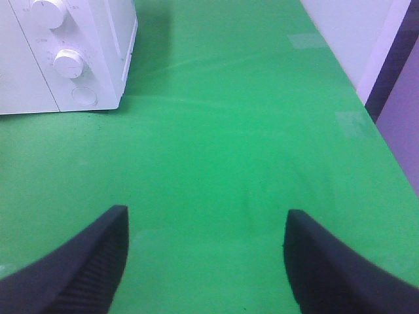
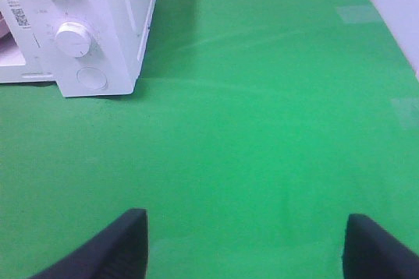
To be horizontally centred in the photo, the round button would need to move right.
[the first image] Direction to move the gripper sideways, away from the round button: right.
